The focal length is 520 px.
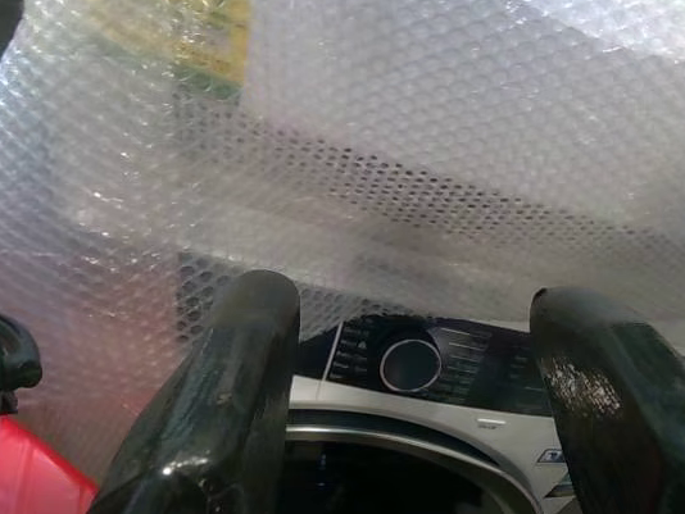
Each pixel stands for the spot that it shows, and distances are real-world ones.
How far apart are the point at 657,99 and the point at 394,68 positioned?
133 millimetres

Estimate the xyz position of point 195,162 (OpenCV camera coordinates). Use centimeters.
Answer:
(-7.7, -5.0, 27.4)

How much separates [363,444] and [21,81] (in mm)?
368

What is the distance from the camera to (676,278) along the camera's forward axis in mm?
347

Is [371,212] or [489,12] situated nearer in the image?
[489,12]

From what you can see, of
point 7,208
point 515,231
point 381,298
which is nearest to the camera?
point 7,208

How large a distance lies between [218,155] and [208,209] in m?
0.033

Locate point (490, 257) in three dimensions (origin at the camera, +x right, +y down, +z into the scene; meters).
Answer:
(0.096, 0.001, 0.331)

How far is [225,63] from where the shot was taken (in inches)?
9.63

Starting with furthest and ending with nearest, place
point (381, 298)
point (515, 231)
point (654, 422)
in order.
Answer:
point (381, 298), point (515, 231), point (654, 422)

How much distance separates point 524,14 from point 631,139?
0.301ft

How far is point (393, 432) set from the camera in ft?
1.489

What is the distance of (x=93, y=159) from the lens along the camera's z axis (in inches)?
10.12

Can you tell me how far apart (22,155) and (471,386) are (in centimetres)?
36.2

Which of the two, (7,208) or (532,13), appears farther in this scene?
(7,208)

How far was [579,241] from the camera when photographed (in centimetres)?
31.5

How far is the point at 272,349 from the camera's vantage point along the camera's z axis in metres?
0.073

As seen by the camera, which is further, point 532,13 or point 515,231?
point 515,231

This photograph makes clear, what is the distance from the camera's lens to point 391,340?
1.314ft

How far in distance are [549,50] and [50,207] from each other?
25.5cm

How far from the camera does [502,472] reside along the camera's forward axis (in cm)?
47.9

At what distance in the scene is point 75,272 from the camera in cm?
28.0

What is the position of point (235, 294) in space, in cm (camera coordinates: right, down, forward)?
(-1.7, 0.6, 8.5)
